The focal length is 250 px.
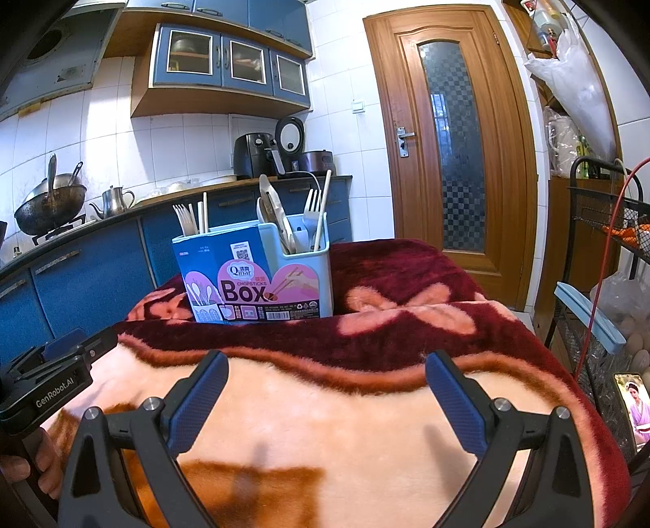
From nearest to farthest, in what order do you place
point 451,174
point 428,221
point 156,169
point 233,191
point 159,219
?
point 159,219 < point 233,191 < point 156,169 < point 451,174 < point 428,221

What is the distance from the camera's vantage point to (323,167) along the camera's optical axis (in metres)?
1.35

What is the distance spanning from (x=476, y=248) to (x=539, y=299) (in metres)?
0.48

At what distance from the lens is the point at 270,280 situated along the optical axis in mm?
258

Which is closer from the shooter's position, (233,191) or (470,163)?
(233,191)

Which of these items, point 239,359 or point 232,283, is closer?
point 239,359

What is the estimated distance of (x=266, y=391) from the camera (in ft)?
0.58

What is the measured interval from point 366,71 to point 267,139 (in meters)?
0.78

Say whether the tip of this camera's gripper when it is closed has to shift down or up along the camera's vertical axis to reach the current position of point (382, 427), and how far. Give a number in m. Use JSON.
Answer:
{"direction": "down", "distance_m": 0.054}

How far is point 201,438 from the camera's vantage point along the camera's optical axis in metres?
0.13

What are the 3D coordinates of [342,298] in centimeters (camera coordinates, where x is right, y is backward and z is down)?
(2.2, -33.4, 2.2)

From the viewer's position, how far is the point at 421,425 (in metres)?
0.13

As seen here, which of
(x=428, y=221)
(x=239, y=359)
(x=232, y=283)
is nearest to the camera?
(x=239, y=359)

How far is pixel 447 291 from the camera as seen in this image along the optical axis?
1.002 feet

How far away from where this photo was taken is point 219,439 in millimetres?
132

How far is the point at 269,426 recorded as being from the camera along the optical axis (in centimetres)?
14.4

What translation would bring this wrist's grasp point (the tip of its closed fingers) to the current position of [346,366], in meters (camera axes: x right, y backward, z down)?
(0.016, -0.066, 0.032)

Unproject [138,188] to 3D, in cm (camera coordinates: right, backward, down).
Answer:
(-89.6, -88.2, -45.0)

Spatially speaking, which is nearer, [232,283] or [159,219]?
[232,283]

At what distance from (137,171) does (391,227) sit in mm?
1460

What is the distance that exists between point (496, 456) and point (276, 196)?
0.32 meters

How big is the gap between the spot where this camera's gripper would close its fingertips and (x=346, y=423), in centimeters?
5.7

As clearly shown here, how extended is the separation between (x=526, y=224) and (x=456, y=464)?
4.637 feet

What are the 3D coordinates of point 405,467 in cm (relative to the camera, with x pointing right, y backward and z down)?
(4.3, -10.3, 10.1)

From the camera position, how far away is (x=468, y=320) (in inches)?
8.72

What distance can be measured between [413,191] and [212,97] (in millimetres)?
1206

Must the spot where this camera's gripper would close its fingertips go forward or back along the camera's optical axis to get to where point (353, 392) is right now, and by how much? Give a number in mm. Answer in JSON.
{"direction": "forward", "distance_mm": 38}
